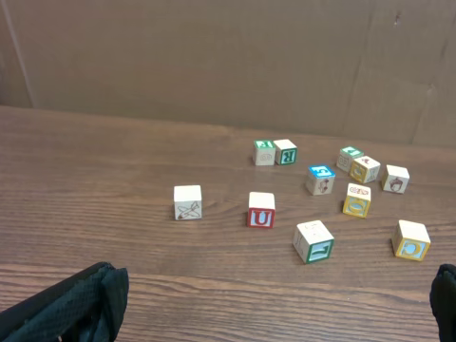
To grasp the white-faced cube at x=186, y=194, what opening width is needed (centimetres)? 2.9cm
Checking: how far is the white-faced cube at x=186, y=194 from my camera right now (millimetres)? 353mm
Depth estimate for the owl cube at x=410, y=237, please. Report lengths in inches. 13.0in
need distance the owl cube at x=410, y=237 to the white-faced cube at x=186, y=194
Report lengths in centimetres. 25.1cm
